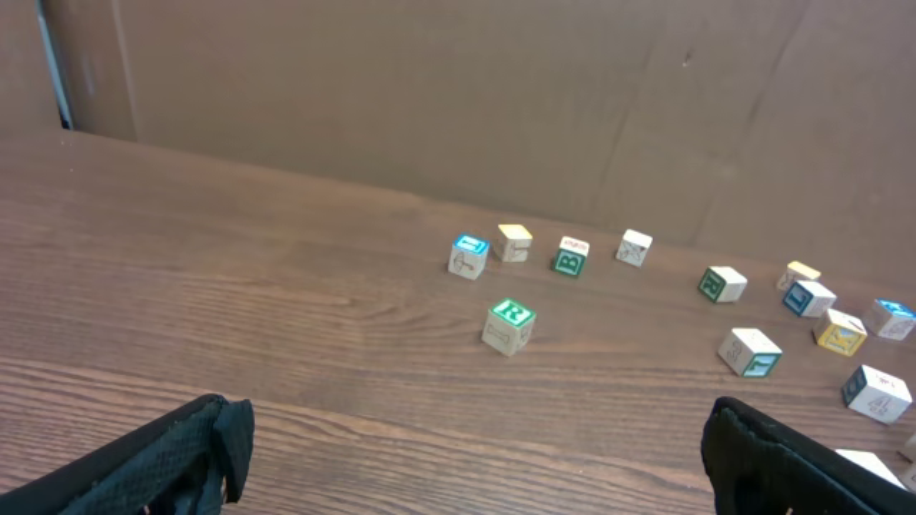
[request] Given the gripper's current pointing direction, how far ahead of the fingertips is the blue-lettered cube at (468,248)?
[reply] 0.338 m in the pointing direction.
[request] need to line the fingers up with the pale cube at (876,394), which way, left or right?
[reply] It's right for the pale cube at (876,394).
[request] How far must I push the gripper forward so the fingertips line up with the pale cube at (876,394)?
[reply] Approximately 0.216 m.
[request] How far do the fingertips need to slide left or right to match up with the blue-lettered cube at (468,248)?
[reply] 0.009 m to the right.
